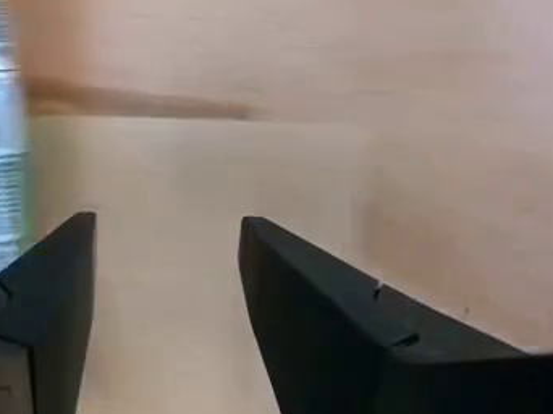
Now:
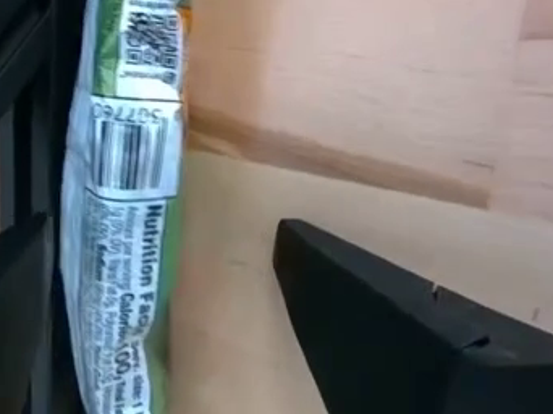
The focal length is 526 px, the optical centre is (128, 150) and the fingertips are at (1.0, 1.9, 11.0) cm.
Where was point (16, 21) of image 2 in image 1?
out of view
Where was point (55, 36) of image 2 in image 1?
out of view
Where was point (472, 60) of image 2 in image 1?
[229, 7]
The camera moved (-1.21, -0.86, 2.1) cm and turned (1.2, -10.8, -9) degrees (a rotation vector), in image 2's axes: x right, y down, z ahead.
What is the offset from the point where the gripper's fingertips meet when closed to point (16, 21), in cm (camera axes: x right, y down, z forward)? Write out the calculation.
Same point in image 1: out of view, so can't triangulate
Depth by eye ≈ 11.9 cm
Right of the camera = (x − centre x) × depth / focal length = (16 − 128) × 11.9 / 526 = -2.5 cm
Down from the camera = (y − centre y) × depth / focal length = (21 − 150) × 11.9 / 526 = -2.9 cm
Offset = (right, down, depth) − fingertips = (-2.5, -2.9, 11.9) − (1.0, 1.9, 11.0) = (-3.5, -4.8, 0.9) cm
Would closing now pinch that exact spot? no
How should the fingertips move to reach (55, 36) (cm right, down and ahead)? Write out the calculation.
Same point in image 1: out of view, so can't triangulate
Depth by eye ≈ 12.2 cm
Right of the camera = (x − centre x) × depth / focal length = (55 − 128) × 12.2 / 526 = -1.7 cm
Down from the camera = (y − centre y) × depth / focal length = (36 − 150) × 12.2 / 526 = -2.6 cm
Offset = (right, down, depth) − fingertips = (-1.7, -2.6, 12.2) − (1.0, 1.9, 11.0) = (-2.7, -4.5, 1.2) cm
Would closing now pinch that exact spot? no
